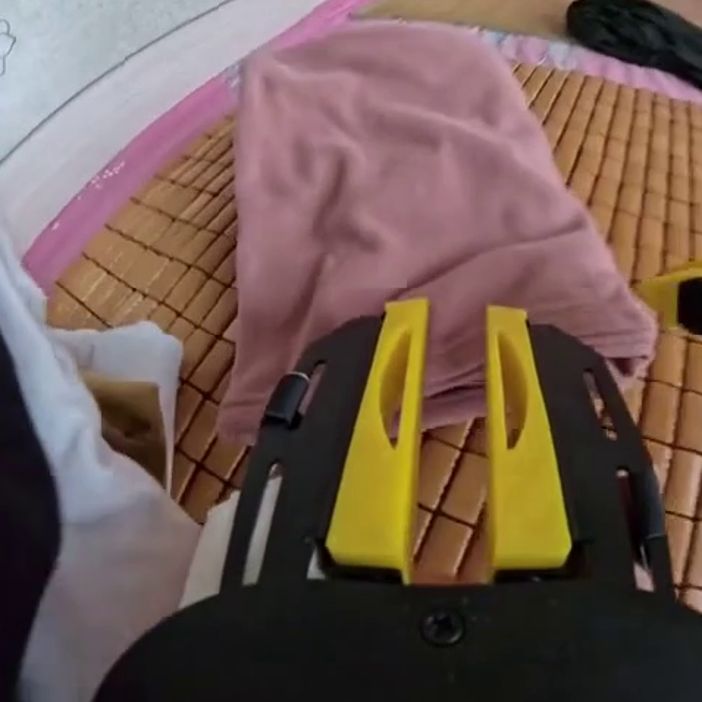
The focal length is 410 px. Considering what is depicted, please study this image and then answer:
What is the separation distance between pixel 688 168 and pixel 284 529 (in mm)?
497

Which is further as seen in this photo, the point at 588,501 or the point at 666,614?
the point at 588,501

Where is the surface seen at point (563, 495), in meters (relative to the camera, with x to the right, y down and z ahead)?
(0.036, 0.027, 0.065)

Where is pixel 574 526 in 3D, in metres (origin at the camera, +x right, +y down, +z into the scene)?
(0.036, 0.031, 0.061)

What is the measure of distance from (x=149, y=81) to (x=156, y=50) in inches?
1.89

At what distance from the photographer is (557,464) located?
0.230ft

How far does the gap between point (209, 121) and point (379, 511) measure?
601 millimetres

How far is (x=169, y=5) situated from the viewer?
464 mm

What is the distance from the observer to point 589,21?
1.601 ft

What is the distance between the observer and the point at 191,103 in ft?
1.83

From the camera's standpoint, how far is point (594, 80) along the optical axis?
42.6 cm

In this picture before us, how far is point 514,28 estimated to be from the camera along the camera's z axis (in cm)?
56.4

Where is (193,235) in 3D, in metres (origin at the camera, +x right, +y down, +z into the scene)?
(-0.160, -0.107, 0.392)

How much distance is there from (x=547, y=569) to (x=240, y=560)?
5.2 cm

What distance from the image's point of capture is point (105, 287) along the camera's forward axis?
1.279 feet

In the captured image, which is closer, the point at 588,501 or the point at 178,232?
the point at 588,501

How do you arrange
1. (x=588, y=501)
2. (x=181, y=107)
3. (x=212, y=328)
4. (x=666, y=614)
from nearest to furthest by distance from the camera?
(x=666, y=614) → (x=588, y=501) → (x=212, y=328) → (x=181, y=107)

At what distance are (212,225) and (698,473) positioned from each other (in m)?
0.45

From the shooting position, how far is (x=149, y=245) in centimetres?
40.4

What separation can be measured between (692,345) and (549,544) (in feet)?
0.89

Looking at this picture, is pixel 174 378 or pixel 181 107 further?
pixel 181 107

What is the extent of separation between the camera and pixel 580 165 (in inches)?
13.53

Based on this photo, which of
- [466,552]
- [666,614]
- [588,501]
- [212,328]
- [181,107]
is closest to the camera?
[666,614]
